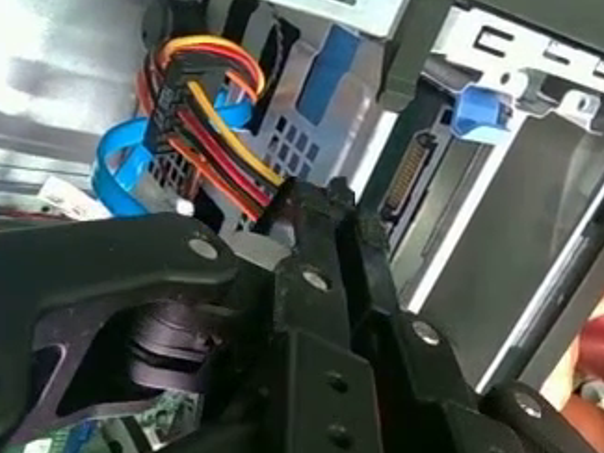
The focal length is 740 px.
- What's the distance from my viewpoint to pixel [227, 320], in millimetres?
- About 111 mm
- Checking: how far is pixel [432, 238] from my camera right now, in millimetres?
- About 225 mm
- what depth is pixel [162, 284] at
I need it in millimetres.
- About 100 mm
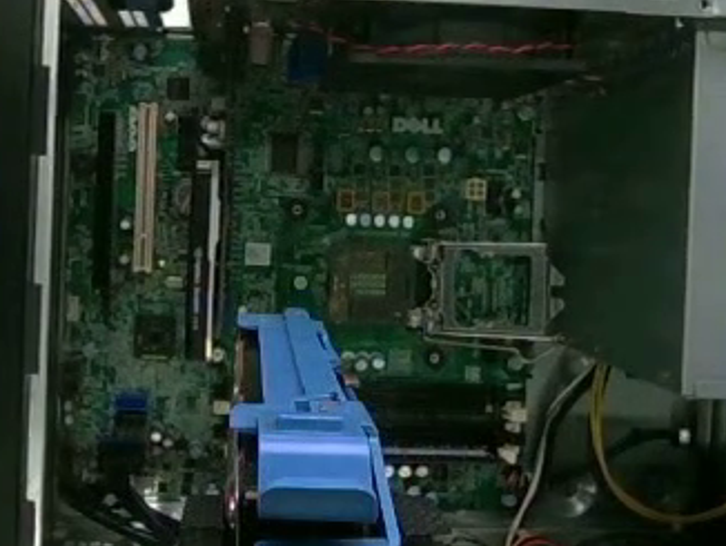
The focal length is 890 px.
- What's the distance from my viewpoint to pixel [542, 237], in millimetres?
- About 481 mm
- Checking: how far is pixel [364, 110] from my camera right now, in millimetres?
- About 457 mm
- what depth is pixel [713, 359] at
I need it in millimetres.
- About 349 mm
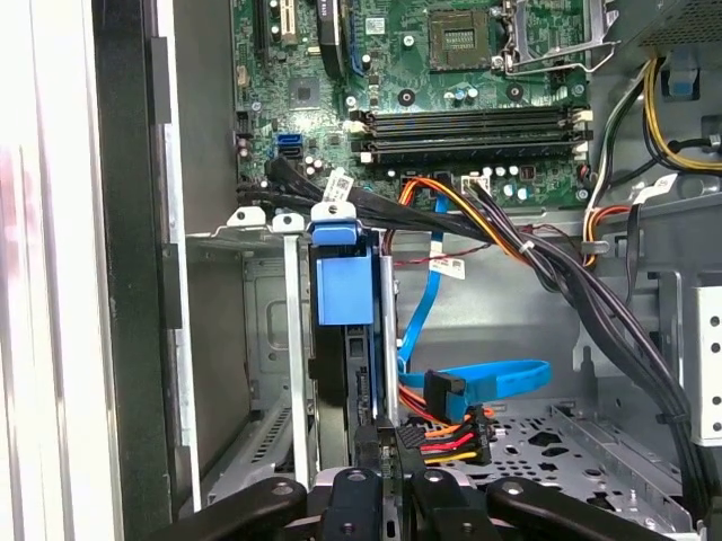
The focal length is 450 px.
- What's the distance from my viewpoint to pixel [607, 440], in millimetres?
- About 279 mm
- Checking: how far is pixel [538, 250] from my camera right now, in millimetres?
- About 260 mm
- what depth is pixel [520, 278] at
I need it in millimetres.
- About 332 mm
